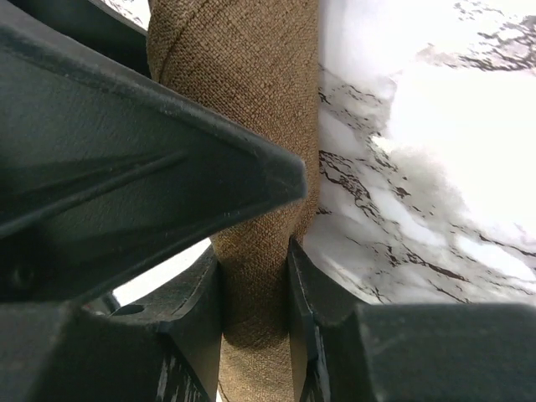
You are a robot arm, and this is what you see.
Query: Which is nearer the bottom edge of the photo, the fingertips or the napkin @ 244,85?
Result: the fingertips
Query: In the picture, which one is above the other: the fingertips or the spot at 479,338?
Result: the fingertips
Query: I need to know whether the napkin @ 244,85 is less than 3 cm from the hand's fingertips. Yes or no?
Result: no
